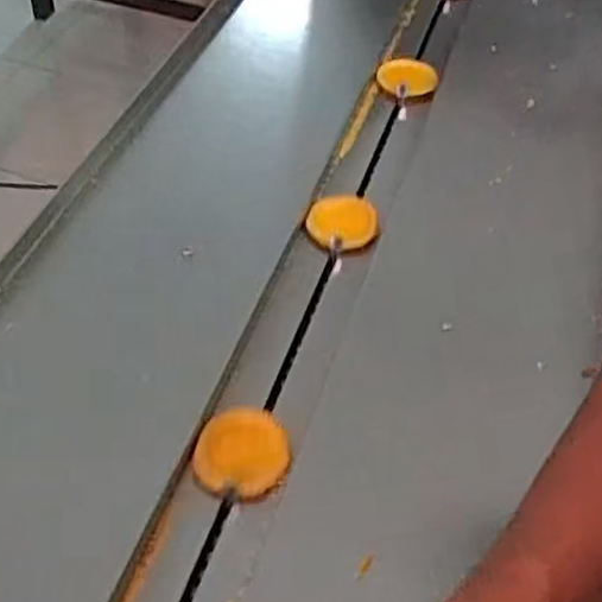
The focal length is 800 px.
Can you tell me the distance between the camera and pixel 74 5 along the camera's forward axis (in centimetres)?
219.6

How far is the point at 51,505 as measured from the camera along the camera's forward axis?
0.797m

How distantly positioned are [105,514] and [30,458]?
100 millimetres

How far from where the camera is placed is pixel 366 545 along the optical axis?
0.595 meters

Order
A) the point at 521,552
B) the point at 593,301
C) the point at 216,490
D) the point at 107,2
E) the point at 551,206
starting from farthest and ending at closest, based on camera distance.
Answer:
1. the point at 107,2
2. the point at 551,206
3. the point at 593,301
4. the point at 216,490
5. the point at 521,552

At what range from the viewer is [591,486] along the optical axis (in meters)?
0.433

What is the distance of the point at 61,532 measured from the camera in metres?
0.804

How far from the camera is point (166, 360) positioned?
0.861 metres

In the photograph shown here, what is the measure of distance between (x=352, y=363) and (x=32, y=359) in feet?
0.991

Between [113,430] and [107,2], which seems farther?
[107,2]

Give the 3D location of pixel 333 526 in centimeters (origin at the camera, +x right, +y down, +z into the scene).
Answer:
(2.4, 16.1, 59.7)

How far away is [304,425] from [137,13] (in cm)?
187.2

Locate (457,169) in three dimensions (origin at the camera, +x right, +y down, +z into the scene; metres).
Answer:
(0.164, -0.138, 0.819)

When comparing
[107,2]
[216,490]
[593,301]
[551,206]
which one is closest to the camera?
[216,490]

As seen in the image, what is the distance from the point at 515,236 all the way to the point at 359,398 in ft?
0.755

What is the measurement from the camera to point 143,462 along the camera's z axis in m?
0.839

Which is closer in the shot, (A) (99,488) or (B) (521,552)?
(B) (521,552)

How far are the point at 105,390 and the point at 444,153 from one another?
42.0 cm

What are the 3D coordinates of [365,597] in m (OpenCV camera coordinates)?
(0.045, 0.202, 0.573)

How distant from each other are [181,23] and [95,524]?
5.783 feet

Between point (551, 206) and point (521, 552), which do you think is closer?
point (521, 552)

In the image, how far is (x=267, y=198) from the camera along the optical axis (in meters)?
1.438

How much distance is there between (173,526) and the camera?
0.590m
